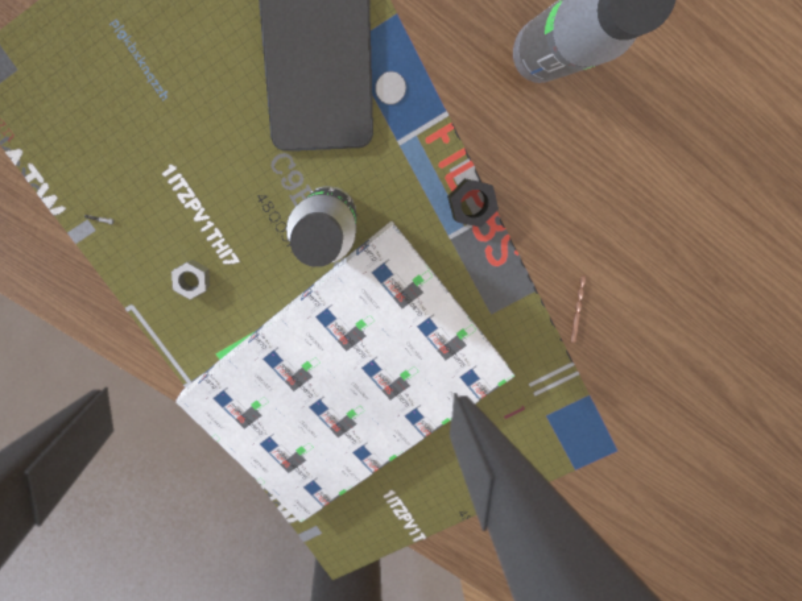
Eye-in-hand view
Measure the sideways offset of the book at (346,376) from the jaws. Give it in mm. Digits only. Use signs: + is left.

-15

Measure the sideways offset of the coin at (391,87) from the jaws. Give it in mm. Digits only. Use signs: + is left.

-49

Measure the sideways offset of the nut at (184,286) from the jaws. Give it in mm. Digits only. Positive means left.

+115

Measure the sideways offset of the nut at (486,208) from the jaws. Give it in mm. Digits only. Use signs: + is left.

-121

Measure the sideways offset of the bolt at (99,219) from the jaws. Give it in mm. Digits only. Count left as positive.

+178

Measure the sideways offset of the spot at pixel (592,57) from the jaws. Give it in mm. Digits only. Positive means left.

-148

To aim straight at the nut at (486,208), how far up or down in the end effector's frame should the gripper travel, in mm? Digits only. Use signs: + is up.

+8

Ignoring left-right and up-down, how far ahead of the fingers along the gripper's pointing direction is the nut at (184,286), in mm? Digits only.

284

